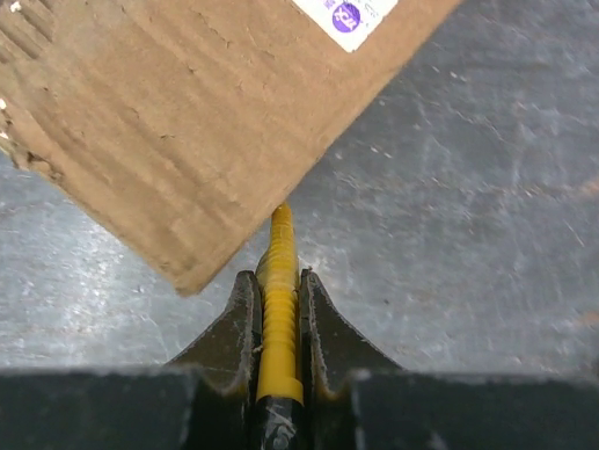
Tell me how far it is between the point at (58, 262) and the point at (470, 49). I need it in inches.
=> My estimate is 12.8 in.
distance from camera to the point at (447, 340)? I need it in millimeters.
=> I'd estimate 338 mm.
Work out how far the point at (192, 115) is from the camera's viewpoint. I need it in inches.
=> 5.0 in or so.
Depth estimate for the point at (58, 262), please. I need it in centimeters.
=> Roughly 30.5 cm from the viewpoint.
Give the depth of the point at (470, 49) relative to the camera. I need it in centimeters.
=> Somewhere near 32.2 cm.
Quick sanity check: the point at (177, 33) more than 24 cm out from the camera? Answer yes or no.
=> No
